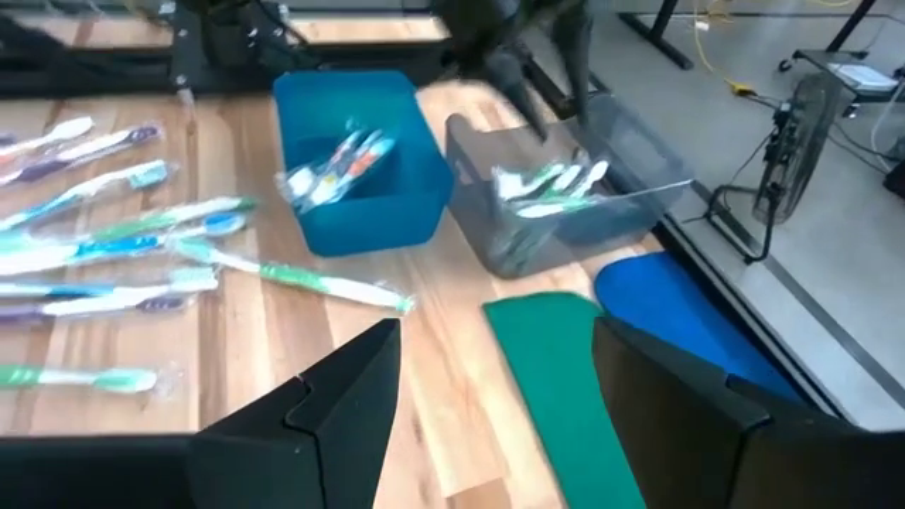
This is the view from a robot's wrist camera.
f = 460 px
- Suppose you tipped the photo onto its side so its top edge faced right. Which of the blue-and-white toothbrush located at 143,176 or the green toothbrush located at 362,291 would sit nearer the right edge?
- the blue-and-white toothbrush
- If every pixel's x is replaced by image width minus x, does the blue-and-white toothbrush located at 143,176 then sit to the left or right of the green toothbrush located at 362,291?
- right
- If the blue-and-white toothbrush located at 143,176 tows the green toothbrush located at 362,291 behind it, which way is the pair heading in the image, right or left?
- left
